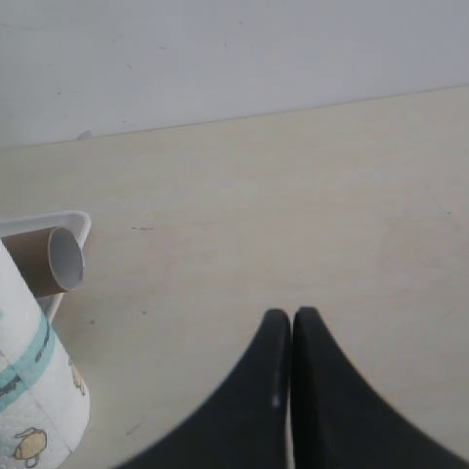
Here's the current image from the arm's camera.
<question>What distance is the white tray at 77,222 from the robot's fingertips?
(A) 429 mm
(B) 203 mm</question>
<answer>A</answer>
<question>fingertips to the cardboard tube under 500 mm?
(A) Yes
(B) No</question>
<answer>A</answer>
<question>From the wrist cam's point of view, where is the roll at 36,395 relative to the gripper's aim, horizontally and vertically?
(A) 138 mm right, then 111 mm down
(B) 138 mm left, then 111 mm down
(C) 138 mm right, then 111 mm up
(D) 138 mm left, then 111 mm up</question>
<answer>B</answer>
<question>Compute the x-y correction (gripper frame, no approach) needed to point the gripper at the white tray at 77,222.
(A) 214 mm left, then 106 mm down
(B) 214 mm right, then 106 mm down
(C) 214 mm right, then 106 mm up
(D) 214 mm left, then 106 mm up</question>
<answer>A</answer>
